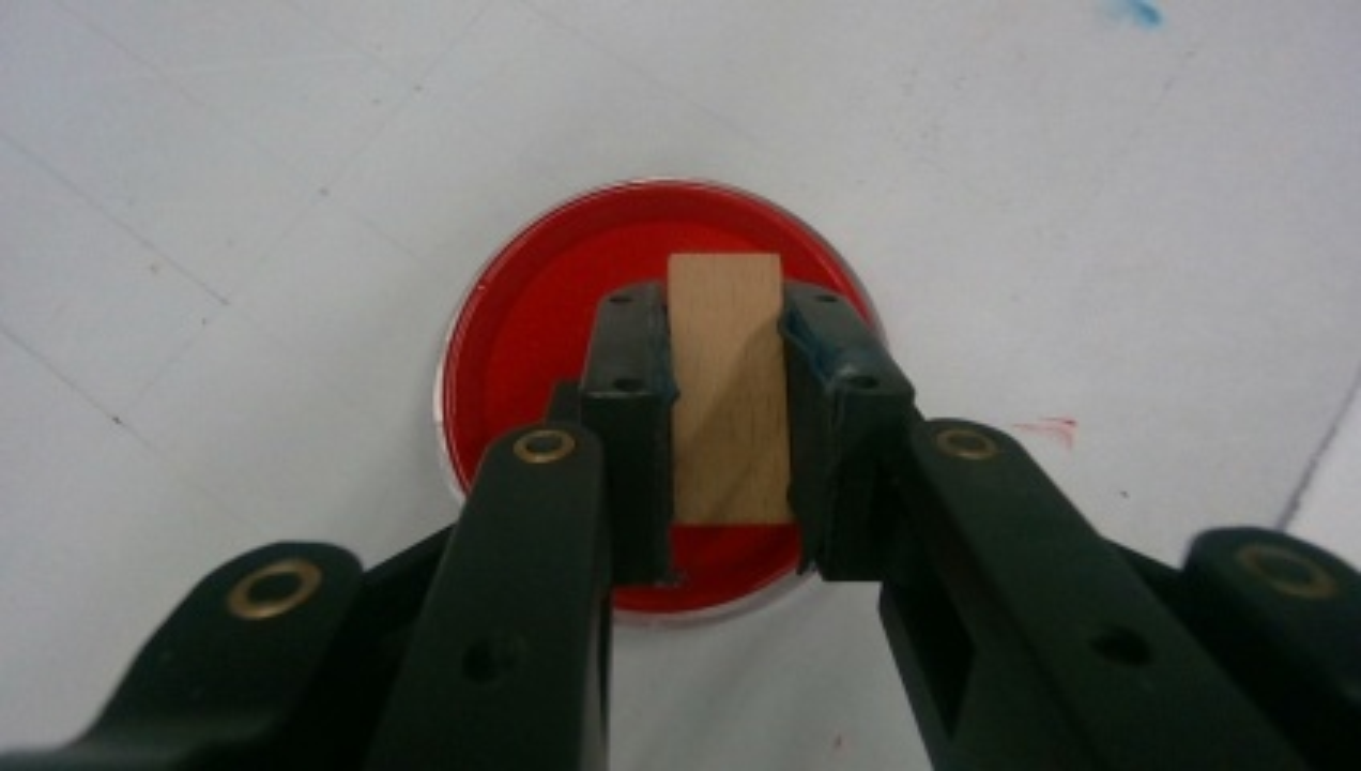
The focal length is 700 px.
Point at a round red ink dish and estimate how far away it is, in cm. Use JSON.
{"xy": [598, 245], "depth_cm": 12.8}
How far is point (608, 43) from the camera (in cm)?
15.1
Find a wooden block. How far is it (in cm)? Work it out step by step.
Position in the image: (723, 287)
Endpoints: (724, 253), (733, 523)
Size in pixels = √((733 - 724)² + (523 - 253)²) = 270 px
Physical size ≈ 3.9 cm
Depth = focal length × physical size / size in pixels = 700 × 3.9 / 270 = 10.1 cm
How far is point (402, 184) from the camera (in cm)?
14.5
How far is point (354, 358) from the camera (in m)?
0.137
